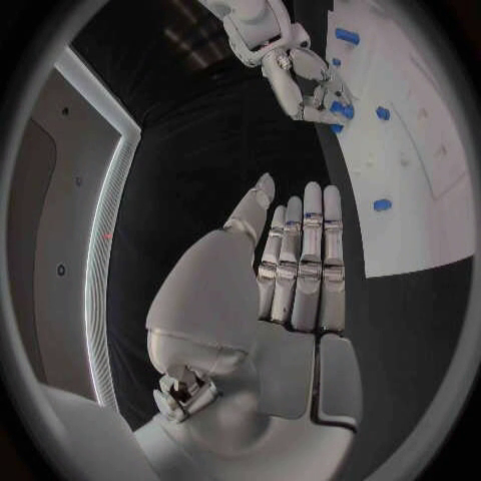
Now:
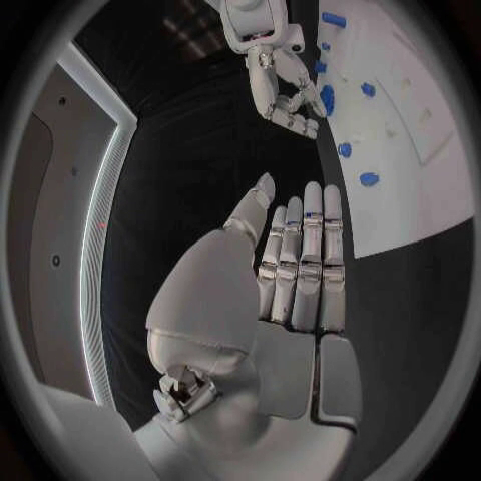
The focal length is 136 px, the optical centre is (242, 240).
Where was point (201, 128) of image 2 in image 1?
[206, 138]
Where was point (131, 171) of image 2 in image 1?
[136, 181]
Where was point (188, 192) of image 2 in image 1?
[194, 204]
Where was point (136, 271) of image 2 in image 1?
[142, 281]
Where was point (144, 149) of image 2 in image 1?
[149, 159]
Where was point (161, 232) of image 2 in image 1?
[167, 244]
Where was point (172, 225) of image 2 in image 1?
[179, 237]
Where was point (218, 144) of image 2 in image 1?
[223, 155]
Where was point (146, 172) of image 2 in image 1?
[151, 183]
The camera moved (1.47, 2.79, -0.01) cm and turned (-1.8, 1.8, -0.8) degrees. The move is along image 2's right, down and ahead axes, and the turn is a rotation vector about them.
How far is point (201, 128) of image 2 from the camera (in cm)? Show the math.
In image 1: (206, 138)
Lens distortion: too large to triangulate
Depth ≈ 89.0 cm
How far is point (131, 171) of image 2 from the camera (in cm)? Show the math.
In image 1: (136, 181)
Lens distortion: too large to triangulate
Depth ≈ 106.3 cm
